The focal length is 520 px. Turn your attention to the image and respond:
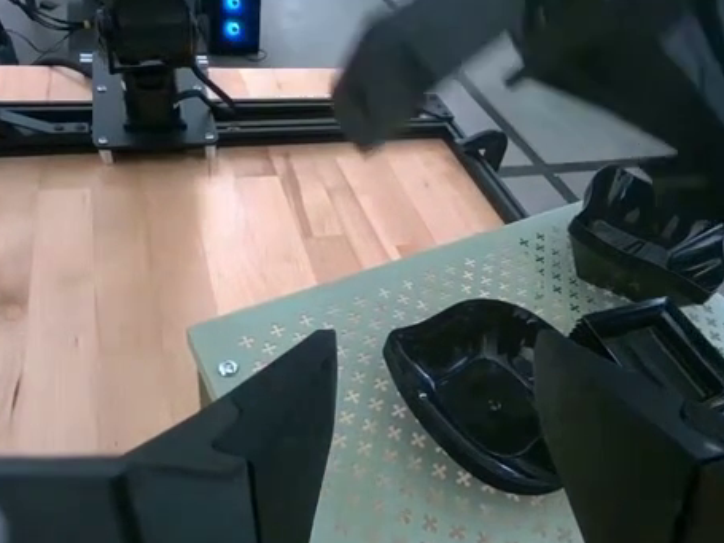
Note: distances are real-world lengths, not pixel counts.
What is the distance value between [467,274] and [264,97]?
488mm

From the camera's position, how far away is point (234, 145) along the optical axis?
2.009 ft

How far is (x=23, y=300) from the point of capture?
0.423 metres

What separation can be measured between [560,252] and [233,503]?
32.8 cm

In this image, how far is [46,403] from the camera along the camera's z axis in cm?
36.8

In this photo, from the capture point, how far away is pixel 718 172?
0.554ft

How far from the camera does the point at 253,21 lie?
2.412 m

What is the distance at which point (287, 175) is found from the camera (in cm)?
59.2

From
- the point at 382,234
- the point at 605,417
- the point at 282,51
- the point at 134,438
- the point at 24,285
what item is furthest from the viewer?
the point at 282,51

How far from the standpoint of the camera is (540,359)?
0.327ft

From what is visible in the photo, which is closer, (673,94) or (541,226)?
(673,94)

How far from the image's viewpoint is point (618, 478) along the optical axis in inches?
2.86

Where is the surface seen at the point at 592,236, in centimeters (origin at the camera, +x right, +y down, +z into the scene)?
(14.3, -2.2, 31.1)

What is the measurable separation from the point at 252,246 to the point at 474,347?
312mm

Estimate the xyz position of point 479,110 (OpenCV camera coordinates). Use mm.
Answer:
(599, -814, 2584)

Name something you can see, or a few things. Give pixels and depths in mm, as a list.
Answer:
- wavy-rimmed black plate [487,387]: 240 mm

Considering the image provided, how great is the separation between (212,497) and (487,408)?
0.664 ft

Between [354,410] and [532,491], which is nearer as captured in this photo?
[532,491]
